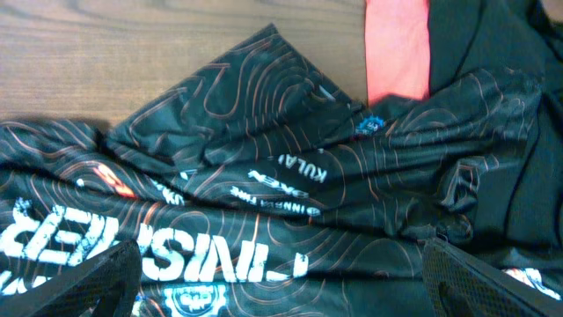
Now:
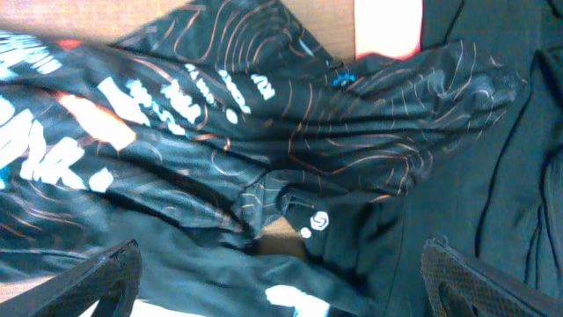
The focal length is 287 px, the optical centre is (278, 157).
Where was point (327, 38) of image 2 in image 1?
[343, 80]
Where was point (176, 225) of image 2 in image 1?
hidden
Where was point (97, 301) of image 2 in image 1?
on the gripper
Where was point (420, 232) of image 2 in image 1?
hidden
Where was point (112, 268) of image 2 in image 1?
on the gripper
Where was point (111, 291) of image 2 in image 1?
on the gripper
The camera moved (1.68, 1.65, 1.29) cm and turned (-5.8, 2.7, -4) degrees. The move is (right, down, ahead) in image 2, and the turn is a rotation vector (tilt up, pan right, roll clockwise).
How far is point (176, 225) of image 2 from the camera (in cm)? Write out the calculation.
Same point in image 1: hidden, so can't triangulate
Depth by eye ≈ 27.0 cm
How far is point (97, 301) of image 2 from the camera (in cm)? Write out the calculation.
Same point in image 1: it moves with the camera, so can't triangulate
Depth by eye ≈ 7.5 cm
